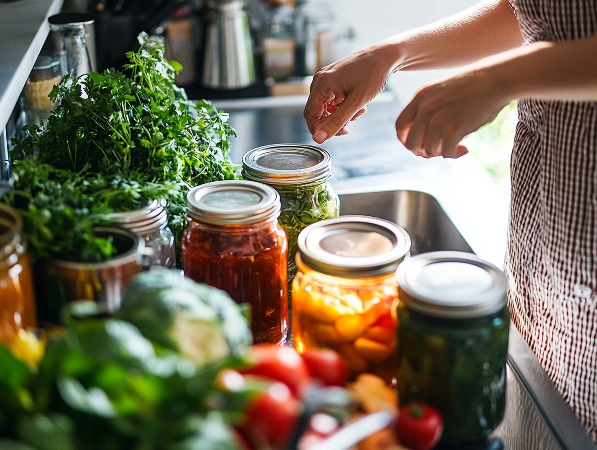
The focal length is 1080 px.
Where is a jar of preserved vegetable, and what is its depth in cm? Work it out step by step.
Location: (454, 341)
Edges: (442, 251), (467, 440)
Size in pixels = sqrt((467 - 442)^2 + (440 - 251)^2) = 191 px
Physical size ≈ 14.2 cm
Depth = focal length * physical size / size in pixels = 1080 * 14.2 / 191 = 80.3 cm
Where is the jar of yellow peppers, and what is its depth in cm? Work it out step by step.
Location: (349, 291)
Edges: (347, 216), (353, 376)
Size in pixels = sqrt((353 - 347)^2 + (376 - 216)^2) = 160 px
Physical size ≈ 13.0 cm
Depth = focal length * physical size / size in pixels = 1080 * 13.0 / 160 = 87.8 cm
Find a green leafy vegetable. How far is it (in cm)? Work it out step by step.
Location: (115, 153)
Edges: (23, 216), (206, 102)
Size in pixels = sqrt((206 - 23)^2 + (216 - 102)^2) = 216 px
Physical size ≈ 19.6 cm
Depth = focal length * physical size / size in pixels = 1080 * 19.6 / 216 = 98.0 cm
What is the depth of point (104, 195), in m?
0.885
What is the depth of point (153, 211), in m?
0.898
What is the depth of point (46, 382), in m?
0.701
